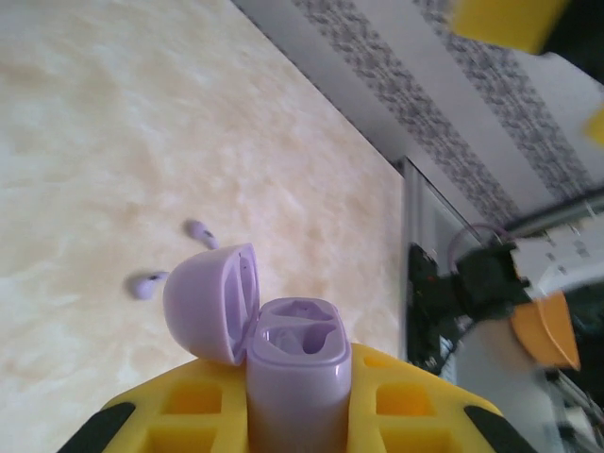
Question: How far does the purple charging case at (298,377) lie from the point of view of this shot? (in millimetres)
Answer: 62 millimetres

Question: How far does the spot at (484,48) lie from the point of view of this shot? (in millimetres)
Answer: 564 millimetres

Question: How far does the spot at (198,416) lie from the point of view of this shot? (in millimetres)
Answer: 60 millimetres

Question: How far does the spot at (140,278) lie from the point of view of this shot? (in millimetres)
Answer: 283 millimetres

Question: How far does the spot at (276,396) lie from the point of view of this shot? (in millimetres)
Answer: 63 millimetres

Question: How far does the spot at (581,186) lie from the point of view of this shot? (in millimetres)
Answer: 707 millimetres

